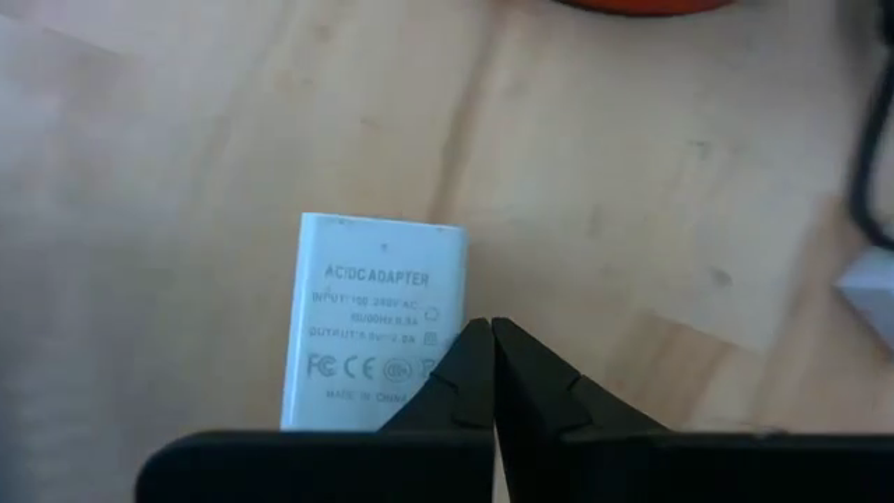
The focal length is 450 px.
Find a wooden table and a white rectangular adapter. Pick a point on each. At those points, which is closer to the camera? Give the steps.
Wooden table: pixel (657, 210), depth ≈ 12.1 cm
White rectangular adapter: pixel (366, 317), depth ≈ 9.2 cm
Compare the depths: 9.2 < 12.1
Closer to the camera: white rectangular adapter
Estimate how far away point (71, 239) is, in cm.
10.5
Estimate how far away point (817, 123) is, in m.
0.125
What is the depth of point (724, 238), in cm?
12.3
